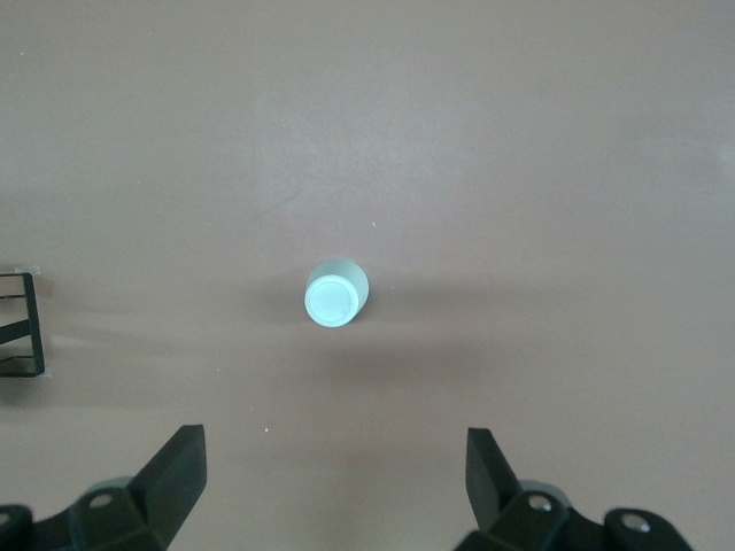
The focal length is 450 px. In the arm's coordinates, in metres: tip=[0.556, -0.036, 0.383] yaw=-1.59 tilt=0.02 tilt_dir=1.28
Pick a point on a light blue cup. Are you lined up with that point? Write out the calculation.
Light blue cup: at (338, 287)
Spot straight below the gripper: (362, 298)
Error right in the picture ≈ -0.024 m
Error up in the picture ≈ 0.016 m
Picture right, in the arm's axes = (cos(yaw), sin(yaw)) = (cos(-1.59), sin(-1.59)) = (-0.019, -1.000)
Picture up, in the arm's axes = (-sin(yaw), cos(yaw)) = (1.000, -0.019)
Move = error right × picture right + error up × picture up = -0.024 × (-0.019, -1.000) + 0.016 × (1.000, -0.019) = (0.016, 0.024) m
New position = tip + move = (0.556, -0.036) + (0.016, 0.024) = (0.572, -0.012) m
Length of the move = √(0.016² + 0.024²) = 0.029 m
Lined up (within 0.02 m)? 0.029 ≥ 0.02, so no
